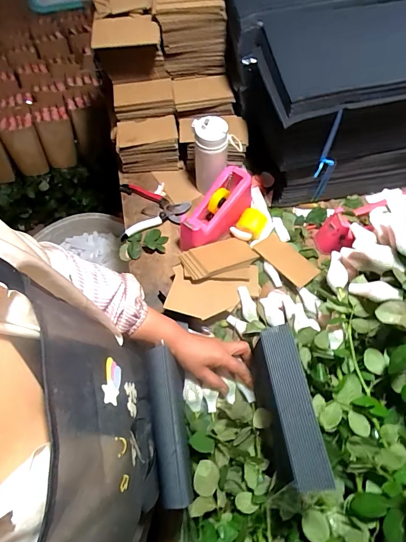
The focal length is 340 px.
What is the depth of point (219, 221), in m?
0.728
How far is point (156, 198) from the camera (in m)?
0.824
